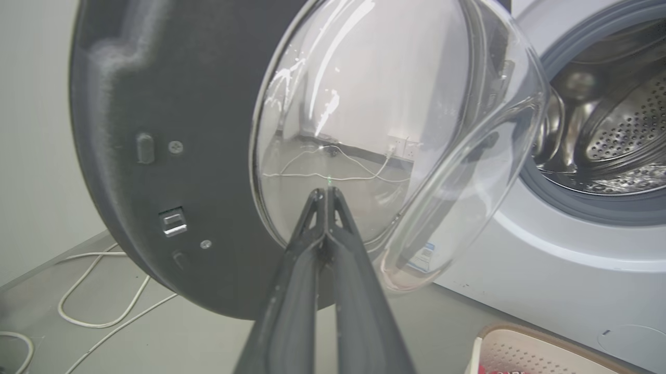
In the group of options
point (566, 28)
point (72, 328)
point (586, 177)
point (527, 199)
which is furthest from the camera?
point (586, 177)

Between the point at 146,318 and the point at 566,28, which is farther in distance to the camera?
the point at 146,318

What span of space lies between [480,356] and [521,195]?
298 millimetres

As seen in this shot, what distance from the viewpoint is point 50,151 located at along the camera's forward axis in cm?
59.5

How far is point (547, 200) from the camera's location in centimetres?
44.8

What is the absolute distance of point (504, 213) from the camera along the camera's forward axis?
0.49m

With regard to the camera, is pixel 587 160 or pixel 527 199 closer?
pixel 527 199

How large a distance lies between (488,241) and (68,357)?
3.000 ft

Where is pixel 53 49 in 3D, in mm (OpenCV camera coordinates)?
(-623, -295, 536)

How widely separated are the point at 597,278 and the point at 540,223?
0.14m

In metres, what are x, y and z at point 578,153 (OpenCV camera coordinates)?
(0.704, -0.076, 0.696)

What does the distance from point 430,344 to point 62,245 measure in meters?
0.99

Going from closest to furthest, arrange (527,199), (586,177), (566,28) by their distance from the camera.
(566,28) → (527,199) → (586,177)

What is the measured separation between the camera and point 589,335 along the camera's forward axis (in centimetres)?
49.8

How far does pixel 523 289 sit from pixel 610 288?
0.14 metres

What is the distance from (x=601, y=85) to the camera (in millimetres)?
607

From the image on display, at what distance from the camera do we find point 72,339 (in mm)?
534

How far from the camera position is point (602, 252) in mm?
430

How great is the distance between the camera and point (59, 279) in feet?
2.19

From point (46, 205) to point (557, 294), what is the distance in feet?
3.96

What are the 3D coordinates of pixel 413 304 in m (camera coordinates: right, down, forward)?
(0.205, 0.309, 0.628)

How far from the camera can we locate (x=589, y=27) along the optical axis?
327mm

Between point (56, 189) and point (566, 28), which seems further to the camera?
point (56, 189)
